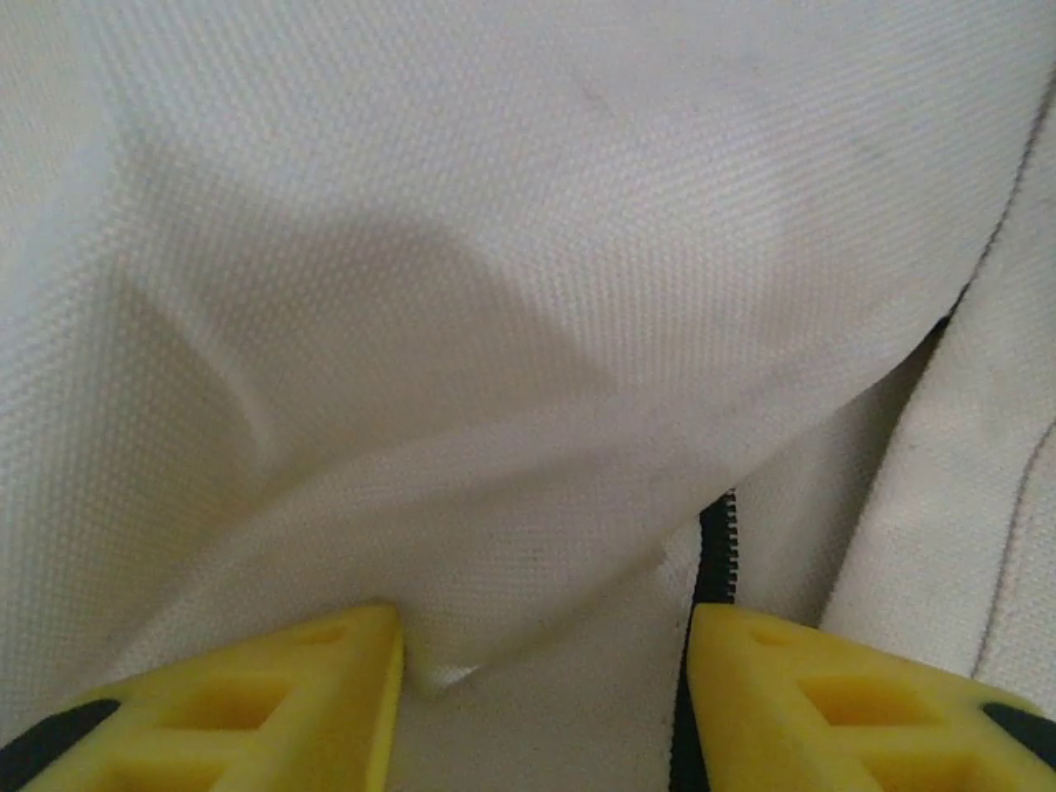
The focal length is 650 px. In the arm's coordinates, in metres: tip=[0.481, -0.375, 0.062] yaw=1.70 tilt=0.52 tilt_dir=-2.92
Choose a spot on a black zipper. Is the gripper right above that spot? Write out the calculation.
Black zipper: at (713, 560)
Where the gripper would land: (545, 640)
Offset right in the picture: about 0.024 m
Offset up in the picture: about 0.012 m
Picture right, in the arm's axes = (cos(yaw), sin(yaw)) = (cos(1.70), sin(1.70)) = (-0.129, 0.992)
Picture up, in the arm's axes = (-sin(yaw), cos(yaw)) = (-0.992, -0.129)
Move = offset right * picture right + offset up * picture up = 0.024 * (-0.129, 0.992) + 0.012 * (-0.992, -0.129) = (-0.015, 0.022) m
New position = tip + move = (0.481, -0.375) + (-0.015, 0.022) = (0.466, -0.353) m
Distance to move = sqrt((-0.015)^2 + 0.022^2) = 0.027 m
Lined up (within 0.02 m)? 0.027 >= 0.02, so no
